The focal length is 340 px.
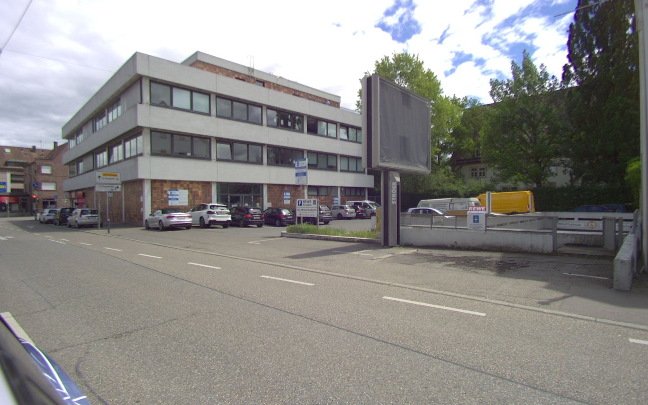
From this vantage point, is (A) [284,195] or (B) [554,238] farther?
(A) [284,195]

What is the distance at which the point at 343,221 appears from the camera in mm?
31100

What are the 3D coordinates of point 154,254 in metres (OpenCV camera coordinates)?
(-5.36, 1.68, 10.96)

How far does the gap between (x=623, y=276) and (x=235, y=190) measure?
109ft

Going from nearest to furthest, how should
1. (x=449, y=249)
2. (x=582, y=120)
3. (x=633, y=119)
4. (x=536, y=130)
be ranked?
(x=449, y=249) → (x=633, y=119) → (x=536, y=130) → (x=582, y=120)

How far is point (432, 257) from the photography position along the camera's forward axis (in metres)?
8.87

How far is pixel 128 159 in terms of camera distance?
1068 inches

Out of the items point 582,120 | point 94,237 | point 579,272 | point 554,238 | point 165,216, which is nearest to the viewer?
point 579,272

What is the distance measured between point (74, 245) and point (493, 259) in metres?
15.3

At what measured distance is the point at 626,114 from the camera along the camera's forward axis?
96.4 ft

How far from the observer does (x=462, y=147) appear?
167 feet

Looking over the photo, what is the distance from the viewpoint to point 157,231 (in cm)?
2109

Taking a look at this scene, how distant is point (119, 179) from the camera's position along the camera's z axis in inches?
903

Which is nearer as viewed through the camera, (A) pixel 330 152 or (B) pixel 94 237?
(B) pixel 94 237

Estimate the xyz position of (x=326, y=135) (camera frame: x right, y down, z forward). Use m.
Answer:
(0.85, -7.18, 38.06)

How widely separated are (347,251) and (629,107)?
33.9 m

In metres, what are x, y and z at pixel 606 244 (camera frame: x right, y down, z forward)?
(7.70, 1.11, 9.02)

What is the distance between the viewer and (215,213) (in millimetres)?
22109

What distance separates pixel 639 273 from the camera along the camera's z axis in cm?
528

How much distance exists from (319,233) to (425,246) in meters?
4.85

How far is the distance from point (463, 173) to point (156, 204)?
5090cm

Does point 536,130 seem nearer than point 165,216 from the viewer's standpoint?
No

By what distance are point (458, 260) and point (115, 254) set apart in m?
10.2
